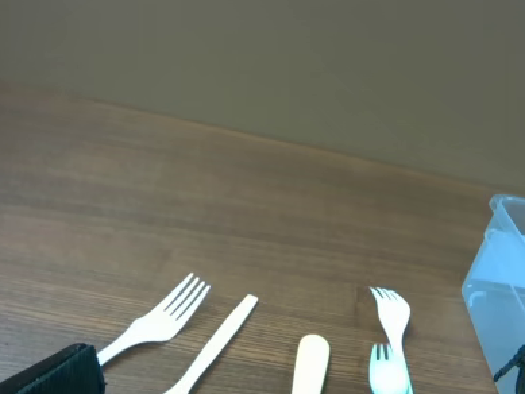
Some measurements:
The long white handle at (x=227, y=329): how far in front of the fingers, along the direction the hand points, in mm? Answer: Roughly 173mm ahead of the tips.
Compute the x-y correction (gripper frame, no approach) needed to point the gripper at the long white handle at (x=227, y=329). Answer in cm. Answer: The gripper should go 5.9cm to the left and 14.1cm down.
